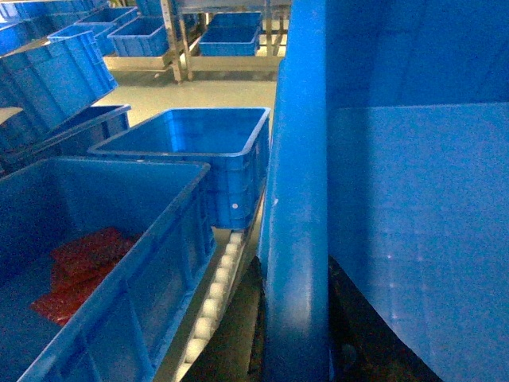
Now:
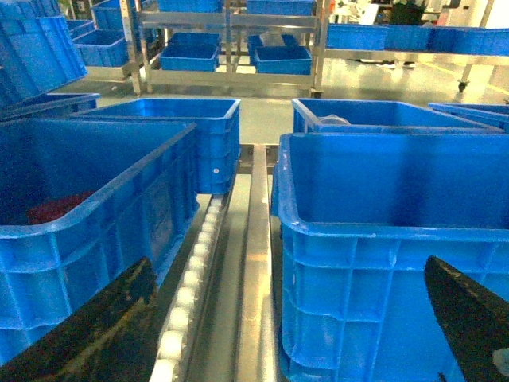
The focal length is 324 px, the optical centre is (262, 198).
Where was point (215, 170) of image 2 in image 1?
[234, 205]
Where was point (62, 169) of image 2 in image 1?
[84, 204]
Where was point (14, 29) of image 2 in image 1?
[41, 56]
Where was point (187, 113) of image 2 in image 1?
[215, 123]
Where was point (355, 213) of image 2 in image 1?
hidden
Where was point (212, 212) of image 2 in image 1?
[230, 253]
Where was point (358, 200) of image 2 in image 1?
hidden
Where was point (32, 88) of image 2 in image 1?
[59, 116]
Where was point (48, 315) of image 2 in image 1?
out of view
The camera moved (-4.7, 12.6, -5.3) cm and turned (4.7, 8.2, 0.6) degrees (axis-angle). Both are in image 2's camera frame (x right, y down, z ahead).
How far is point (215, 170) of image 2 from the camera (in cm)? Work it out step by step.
Match in image 1: (234, 205)
Lens distortion: small
Without the rotation = (234, 205) rotated by (-4.7, -8.2, -0.6) degrees = (186, 233)
Parallax in y = 233 - 170 = 63 px
Pixels from centre = 233 - 198 = 35 px
Depth = (focal length × move down - pixels from centre × move ahead) / parallax = (324 × 12.6 - 35 × (-5.3)) / 63 = (4082.4 - (-185.5)) / 63 = 4267.9 / 63 = 67.7 cm
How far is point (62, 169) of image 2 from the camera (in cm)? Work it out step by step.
Match in image 1: (84, 204)
Lens distortion: small
Without the rotation = (84, 204) rotated by (-4.7, -8.2, -0.6) degrees = (17, 235)
Parallax in y = 235 - 169 = 66 px
Pixels from centre = 235 - 198 = 37 px
Depth = (focal length × move down - pixels from centre × move ahead) / parallax = (324 × 12.6 - 37 × (-5.3)) / 66 = (4082.4 - (-196.1)) / 66 = 4278.5 / 66 = 64.8 cm
